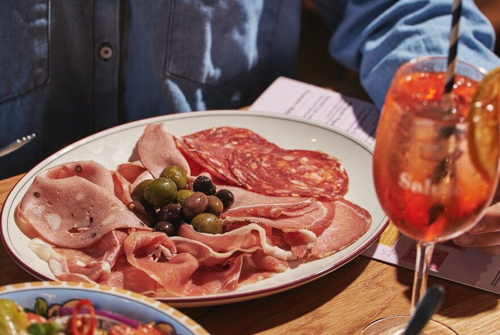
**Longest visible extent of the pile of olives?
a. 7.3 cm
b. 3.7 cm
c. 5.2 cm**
a

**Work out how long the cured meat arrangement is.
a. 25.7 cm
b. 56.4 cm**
a

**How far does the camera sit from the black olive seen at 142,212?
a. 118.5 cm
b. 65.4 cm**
b

